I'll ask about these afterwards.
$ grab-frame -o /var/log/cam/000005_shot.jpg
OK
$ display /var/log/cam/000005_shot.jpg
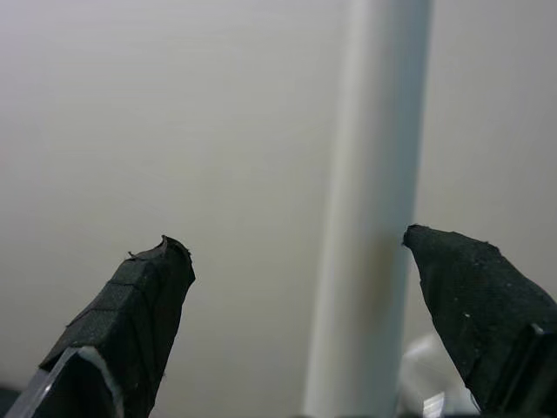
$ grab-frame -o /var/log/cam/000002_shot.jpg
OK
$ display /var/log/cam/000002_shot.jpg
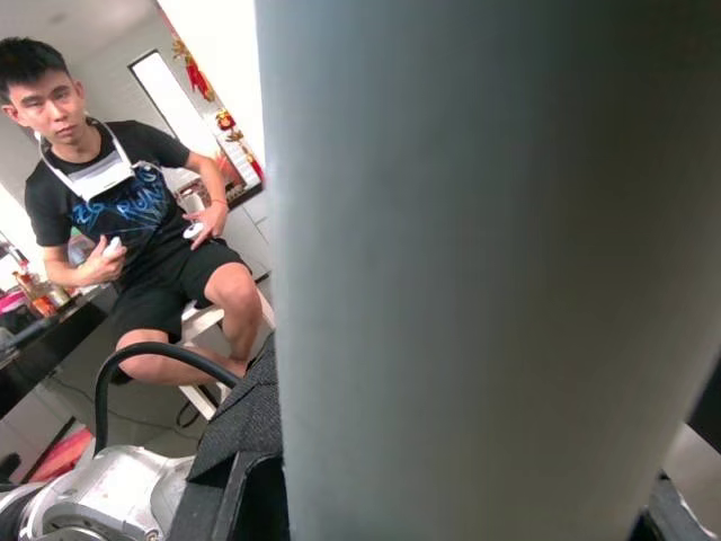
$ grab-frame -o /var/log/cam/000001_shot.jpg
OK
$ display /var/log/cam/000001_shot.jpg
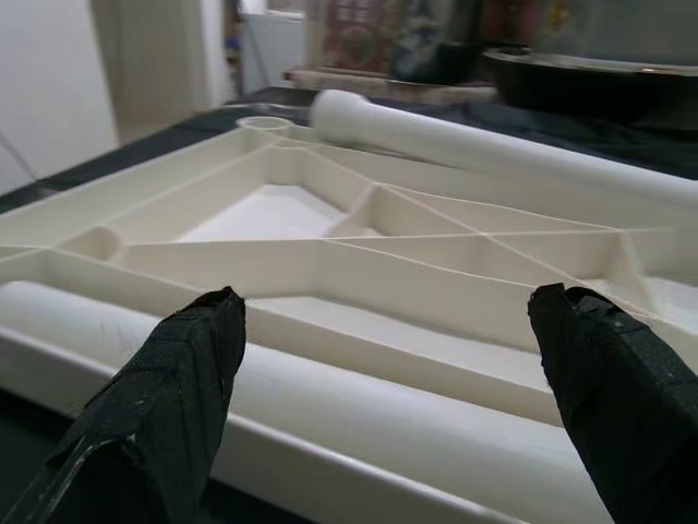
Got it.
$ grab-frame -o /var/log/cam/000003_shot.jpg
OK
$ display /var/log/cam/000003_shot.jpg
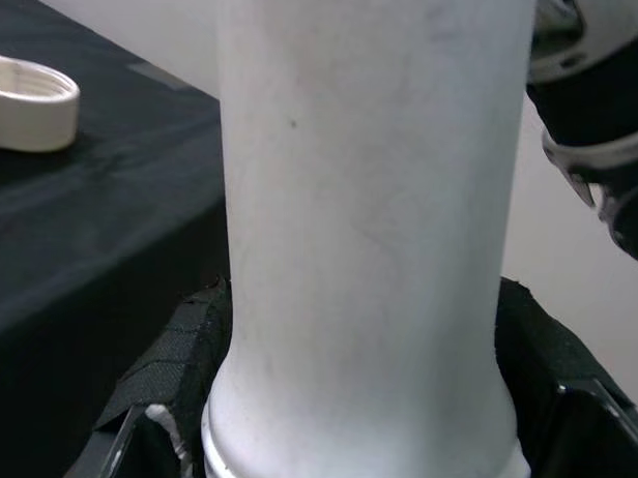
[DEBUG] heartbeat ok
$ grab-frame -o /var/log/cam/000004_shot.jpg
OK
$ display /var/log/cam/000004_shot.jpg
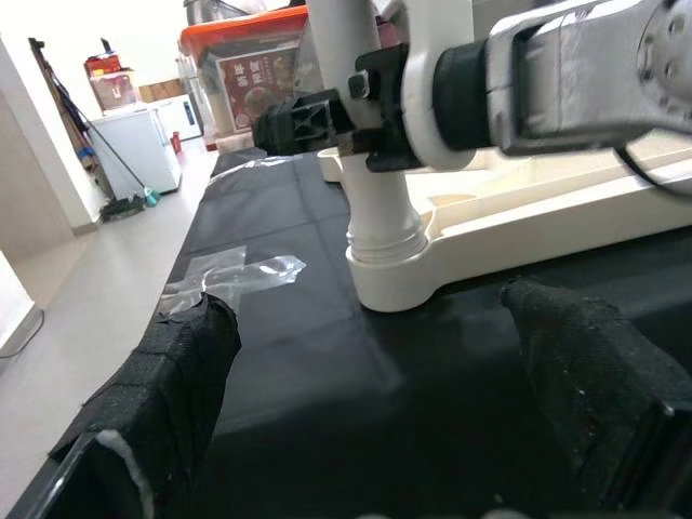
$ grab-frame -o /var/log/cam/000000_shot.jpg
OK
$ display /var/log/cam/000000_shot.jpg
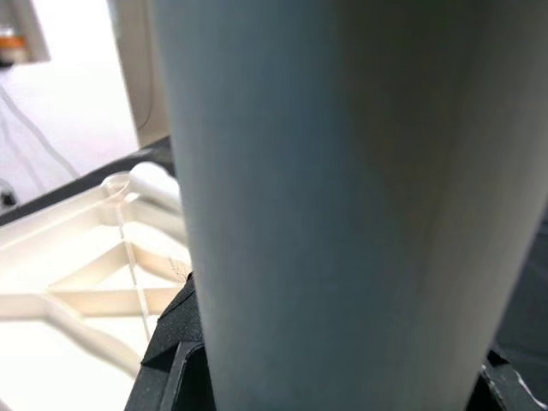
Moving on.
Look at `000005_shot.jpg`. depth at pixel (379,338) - 11 centimeters
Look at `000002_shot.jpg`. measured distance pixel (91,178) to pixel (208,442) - 136 centimeters
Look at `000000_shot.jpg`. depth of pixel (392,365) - 6 centimeters
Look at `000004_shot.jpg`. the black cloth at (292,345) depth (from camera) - 28 centimeters
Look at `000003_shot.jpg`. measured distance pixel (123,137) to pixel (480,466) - 42 centimeters
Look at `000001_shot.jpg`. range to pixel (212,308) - 9 centimeters
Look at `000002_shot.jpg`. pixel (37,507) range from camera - 25 centimeters
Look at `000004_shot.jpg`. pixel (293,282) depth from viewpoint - 36 centimeters
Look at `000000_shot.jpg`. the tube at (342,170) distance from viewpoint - 5 centimeters
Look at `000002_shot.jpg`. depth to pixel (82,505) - 24 centimeters
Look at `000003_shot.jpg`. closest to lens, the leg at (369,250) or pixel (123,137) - The leg at (369,250)
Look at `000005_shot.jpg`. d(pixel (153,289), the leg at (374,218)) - 7 centimeters
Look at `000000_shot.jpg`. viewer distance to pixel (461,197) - 5 centimeters
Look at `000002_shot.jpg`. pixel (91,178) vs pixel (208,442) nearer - Pixel (208,442)
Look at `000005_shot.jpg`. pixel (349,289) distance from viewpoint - 11 centimeters
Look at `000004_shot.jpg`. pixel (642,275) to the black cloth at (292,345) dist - 22 centimeters
